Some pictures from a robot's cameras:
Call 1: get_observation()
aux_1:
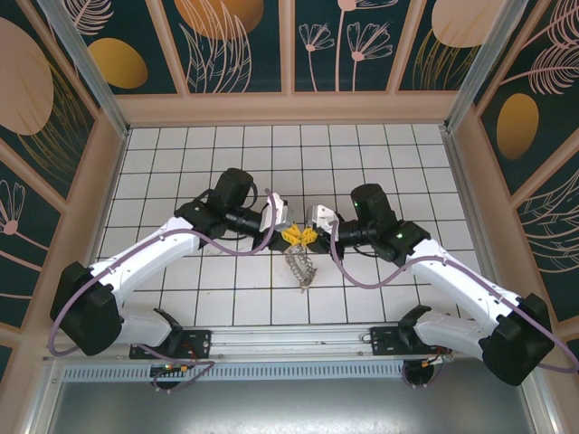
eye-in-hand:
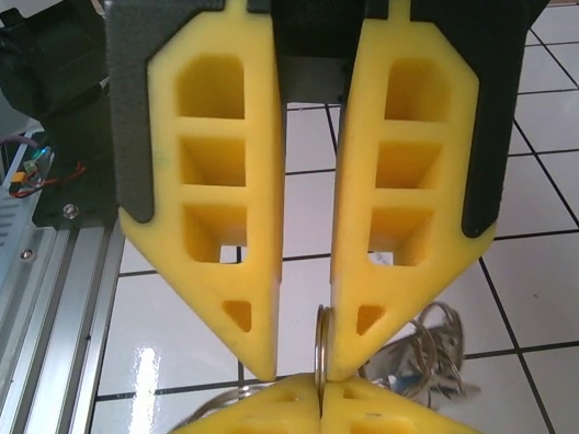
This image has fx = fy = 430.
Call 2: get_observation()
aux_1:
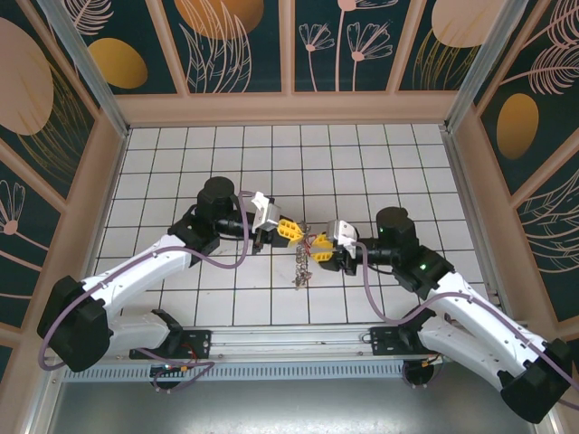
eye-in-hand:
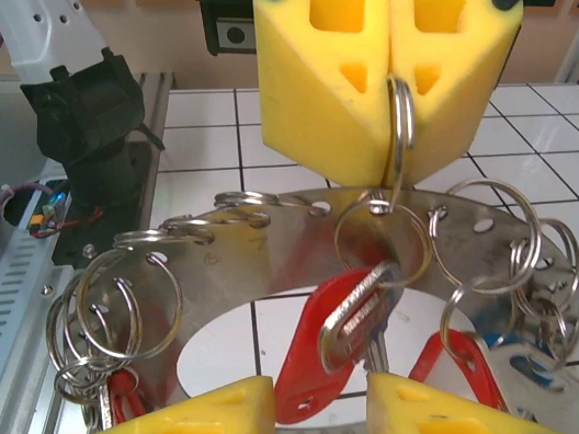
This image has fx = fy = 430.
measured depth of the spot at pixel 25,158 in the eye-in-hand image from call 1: 0.45 m
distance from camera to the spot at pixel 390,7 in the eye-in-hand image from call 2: 0.08 m
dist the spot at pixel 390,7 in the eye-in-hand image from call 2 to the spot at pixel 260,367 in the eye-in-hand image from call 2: 0.30 m
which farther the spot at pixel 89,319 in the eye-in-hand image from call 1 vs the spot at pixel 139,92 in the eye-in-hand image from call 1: the spot at pixel 89,319 in the eye-in-hand image from call 1
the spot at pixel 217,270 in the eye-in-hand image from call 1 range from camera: 0.08 m
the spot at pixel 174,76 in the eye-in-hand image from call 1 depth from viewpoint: 0.07 m
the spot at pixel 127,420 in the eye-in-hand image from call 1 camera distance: 0.28 m
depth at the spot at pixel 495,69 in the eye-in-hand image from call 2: 0.08 m
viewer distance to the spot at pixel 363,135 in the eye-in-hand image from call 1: 0.07 m
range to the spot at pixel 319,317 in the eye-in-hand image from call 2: 0.09 m
